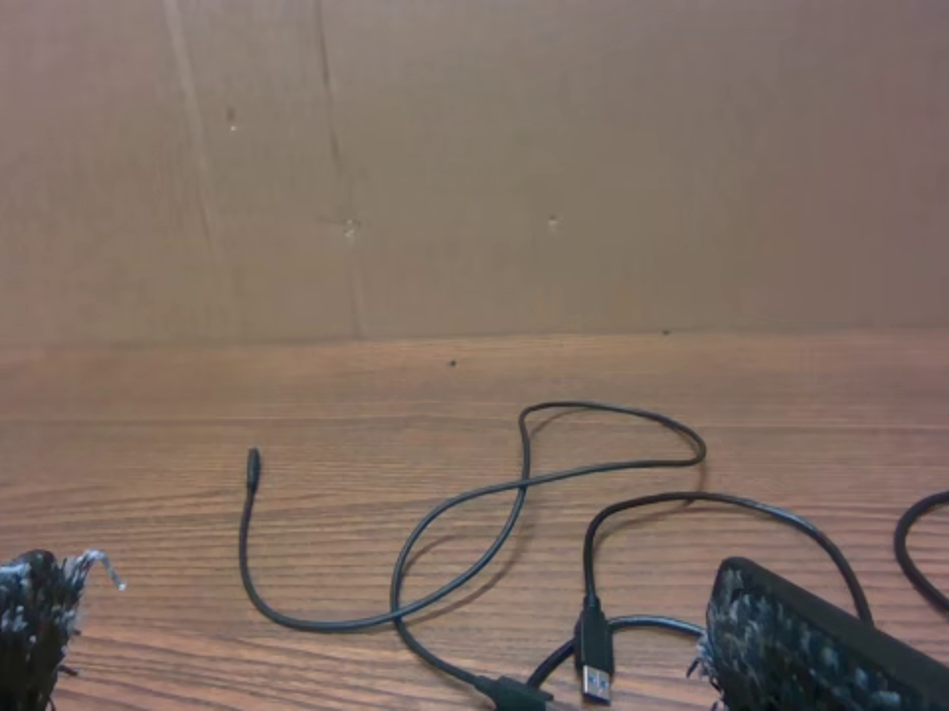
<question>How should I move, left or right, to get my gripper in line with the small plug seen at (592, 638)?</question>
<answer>Right.</answer>
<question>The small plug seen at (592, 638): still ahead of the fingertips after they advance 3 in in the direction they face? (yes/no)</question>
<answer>Yes.</answer>
